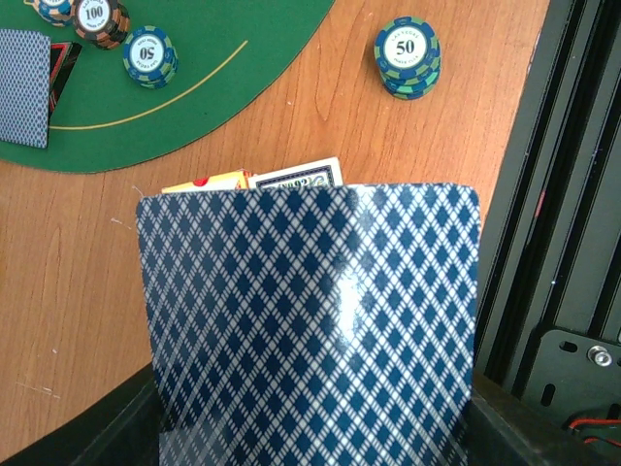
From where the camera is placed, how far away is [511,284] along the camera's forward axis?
275 millimetres

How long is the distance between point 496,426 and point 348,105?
0.244 meters

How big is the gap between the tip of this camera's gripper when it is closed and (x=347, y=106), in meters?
0.219

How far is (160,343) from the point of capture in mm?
69

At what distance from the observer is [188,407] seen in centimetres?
6.7

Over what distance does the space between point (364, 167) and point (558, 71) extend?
148 millimetres

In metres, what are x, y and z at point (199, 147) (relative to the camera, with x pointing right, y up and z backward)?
(-0.083, 0.068, -0.292)

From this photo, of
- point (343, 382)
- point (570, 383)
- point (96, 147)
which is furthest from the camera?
point (96, 147)

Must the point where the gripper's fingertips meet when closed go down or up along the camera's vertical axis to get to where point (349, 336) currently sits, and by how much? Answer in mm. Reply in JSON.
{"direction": "up", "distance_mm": 19}

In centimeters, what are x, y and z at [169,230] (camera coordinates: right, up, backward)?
(-2.4, 0.1, -6.6)

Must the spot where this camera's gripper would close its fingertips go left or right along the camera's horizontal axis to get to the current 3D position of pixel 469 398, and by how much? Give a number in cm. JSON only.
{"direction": "right", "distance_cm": 2.7}

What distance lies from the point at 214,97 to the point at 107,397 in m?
0.260

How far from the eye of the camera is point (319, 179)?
0.841 feet

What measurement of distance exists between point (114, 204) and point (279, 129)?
0.486 ft

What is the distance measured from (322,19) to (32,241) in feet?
0.980

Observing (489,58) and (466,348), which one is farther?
(489,58)

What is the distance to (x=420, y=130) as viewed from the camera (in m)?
0.264

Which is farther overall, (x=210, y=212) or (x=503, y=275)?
(x=503, y=275)

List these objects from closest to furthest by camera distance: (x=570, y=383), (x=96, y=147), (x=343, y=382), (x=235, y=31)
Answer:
(x=343, y=382) < (x=570, y=383) < (x=235, y=31) < (x=96, y=147)

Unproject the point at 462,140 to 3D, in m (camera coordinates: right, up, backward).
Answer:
(0.107, 0.065, -0.260)

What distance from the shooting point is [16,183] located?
32.2cm

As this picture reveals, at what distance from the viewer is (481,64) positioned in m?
0.256

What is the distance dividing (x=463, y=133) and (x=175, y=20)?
23.1cm

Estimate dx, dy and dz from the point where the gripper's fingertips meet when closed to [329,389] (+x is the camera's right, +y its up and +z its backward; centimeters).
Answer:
(0.3, 1.1, 3.7)

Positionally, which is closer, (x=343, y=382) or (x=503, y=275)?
(x=343, y=382)

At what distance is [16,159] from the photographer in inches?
12.57

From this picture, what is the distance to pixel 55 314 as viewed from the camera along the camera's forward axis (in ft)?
1.056
